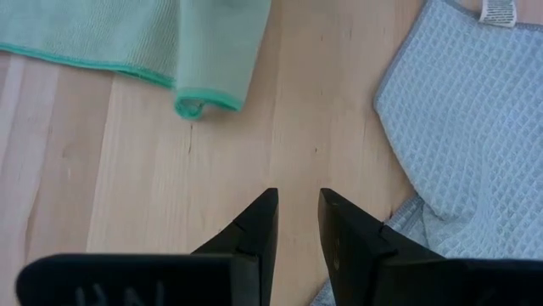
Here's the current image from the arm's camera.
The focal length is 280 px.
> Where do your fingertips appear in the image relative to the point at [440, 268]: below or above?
In the image, the fingertips are above the point at [440, 268].
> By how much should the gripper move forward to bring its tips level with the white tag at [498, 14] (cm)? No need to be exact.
Something like 14 centimeters.
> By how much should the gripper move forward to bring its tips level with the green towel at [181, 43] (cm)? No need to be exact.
Something like 12 centimeters.
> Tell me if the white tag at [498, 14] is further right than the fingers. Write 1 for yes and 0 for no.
1
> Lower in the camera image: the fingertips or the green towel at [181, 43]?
The fingertips are lower in the camera image.
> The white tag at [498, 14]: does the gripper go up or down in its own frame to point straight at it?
You'd move up.
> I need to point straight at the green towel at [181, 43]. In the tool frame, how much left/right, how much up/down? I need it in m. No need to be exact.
Move 0.08 meters left and 0.06 meters up.
